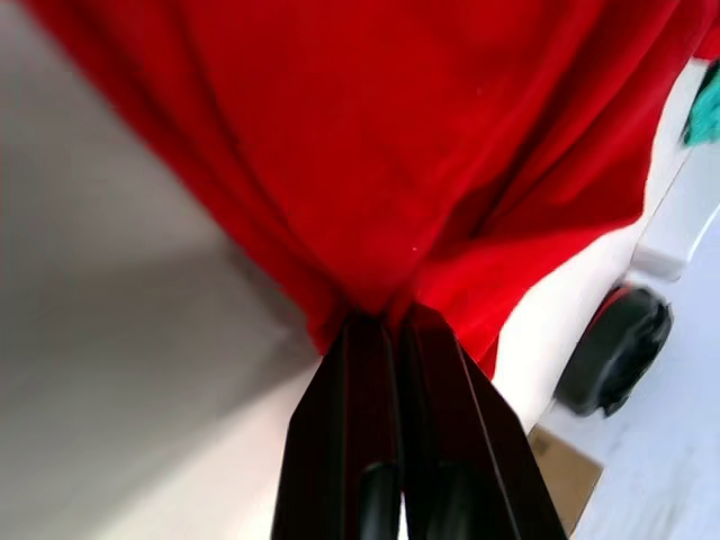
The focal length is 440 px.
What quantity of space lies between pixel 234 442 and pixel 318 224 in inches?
2.11

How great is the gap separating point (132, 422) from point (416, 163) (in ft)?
0.23

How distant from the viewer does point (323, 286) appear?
0.08 meters

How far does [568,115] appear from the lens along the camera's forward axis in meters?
0.12

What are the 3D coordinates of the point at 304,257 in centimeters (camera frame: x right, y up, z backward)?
(-1.0, 0.2, -7.8)

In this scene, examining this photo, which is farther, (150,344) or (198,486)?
(198,486)

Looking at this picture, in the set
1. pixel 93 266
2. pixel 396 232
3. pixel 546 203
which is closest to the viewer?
pixel 93 266

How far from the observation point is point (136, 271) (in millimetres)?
66

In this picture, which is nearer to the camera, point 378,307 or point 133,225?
point 133,225

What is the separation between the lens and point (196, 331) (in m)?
0.08

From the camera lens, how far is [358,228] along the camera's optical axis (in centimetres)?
7.9

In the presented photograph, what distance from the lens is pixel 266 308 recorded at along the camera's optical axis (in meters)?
0.08

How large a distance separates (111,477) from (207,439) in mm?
18

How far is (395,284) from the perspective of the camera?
0.08 metres

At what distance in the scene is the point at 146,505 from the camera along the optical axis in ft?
0.28

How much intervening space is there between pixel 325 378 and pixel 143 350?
31 millimetres

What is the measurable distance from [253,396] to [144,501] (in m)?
0.03

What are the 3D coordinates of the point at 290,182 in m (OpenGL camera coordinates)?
(-0.011, 0.014, -0.072)

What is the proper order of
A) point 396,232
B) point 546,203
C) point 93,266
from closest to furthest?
1. point 93,266
2. point 396,232
3. point 546,203

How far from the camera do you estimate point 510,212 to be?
128 mm

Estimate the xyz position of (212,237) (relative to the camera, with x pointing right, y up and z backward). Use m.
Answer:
(-0.024, 0.005, -0.070)

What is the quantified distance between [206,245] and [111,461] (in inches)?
1.65

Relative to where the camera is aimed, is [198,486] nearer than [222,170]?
No
